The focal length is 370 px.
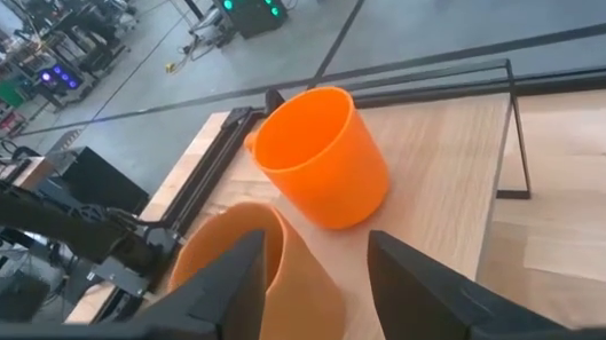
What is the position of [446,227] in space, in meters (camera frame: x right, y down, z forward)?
(0.104, 0.042, 0.273)

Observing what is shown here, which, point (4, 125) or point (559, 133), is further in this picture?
point (4, 125)

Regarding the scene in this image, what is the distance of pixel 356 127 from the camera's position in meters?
0.273

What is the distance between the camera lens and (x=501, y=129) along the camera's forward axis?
1.005 feet

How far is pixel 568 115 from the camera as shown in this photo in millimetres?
446

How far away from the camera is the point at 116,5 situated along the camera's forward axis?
5198mm

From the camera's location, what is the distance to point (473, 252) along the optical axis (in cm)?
25.2

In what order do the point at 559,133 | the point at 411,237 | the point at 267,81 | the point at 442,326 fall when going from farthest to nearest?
the point at 267,81, the point at 559,133, the point at 411,237, the point at 442,326

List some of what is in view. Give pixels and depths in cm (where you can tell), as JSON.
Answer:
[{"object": "brown mug", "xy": [265, 284]}, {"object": "orange mug", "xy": [322, 157], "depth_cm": 25.7}]

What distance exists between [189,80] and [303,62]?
150.5 cm

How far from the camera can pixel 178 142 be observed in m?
3.063

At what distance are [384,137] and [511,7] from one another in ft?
7.569

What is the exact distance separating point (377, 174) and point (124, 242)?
1.565 feet

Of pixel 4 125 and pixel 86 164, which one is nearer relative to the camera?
pixel 86 164

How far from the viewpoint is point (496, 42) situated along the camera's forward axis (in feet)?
6.755

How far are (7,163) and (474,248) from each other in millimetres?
2351

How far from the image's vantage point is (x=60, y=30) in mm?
4973

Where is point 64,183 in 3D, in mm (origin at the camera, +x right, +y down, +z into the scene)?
(-1406, 81, 2125)
